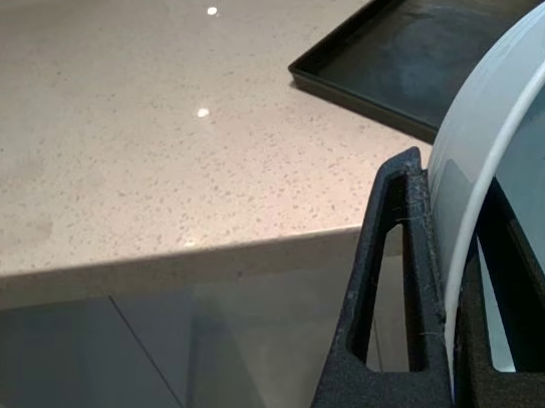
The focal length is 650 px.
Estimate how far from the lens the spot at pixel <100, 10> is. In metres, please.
0.677 metres from the camera.
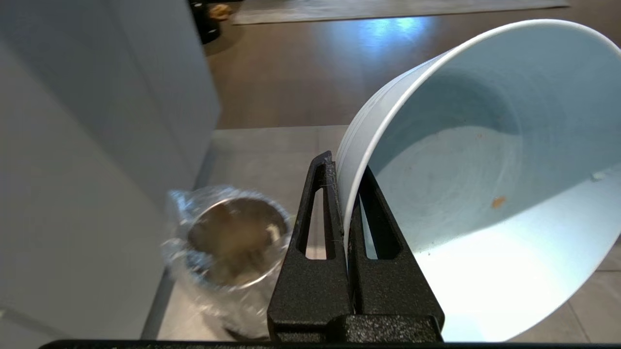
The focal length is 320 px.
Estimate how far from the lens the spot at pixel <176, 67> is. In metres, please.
0.811 metres from the camera.
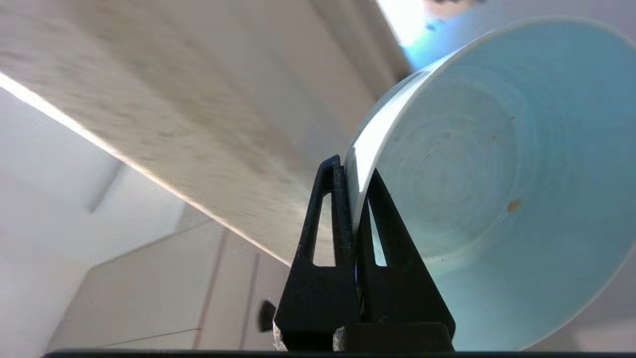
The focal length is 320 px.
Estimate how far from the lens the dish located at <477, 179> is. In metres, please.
0.182 metres from the camera.
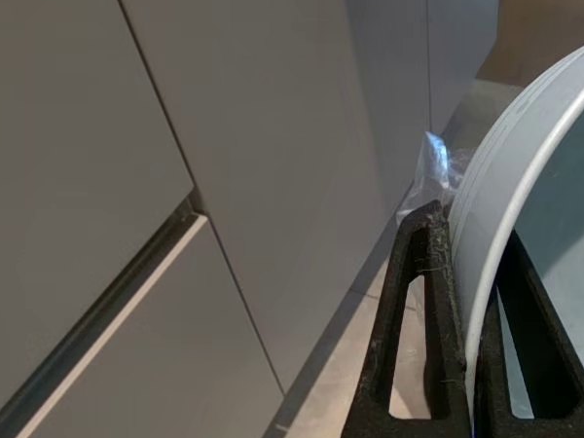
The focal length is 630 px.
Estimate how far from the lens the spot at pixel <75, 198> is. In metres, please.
0.423 metres from the camera.
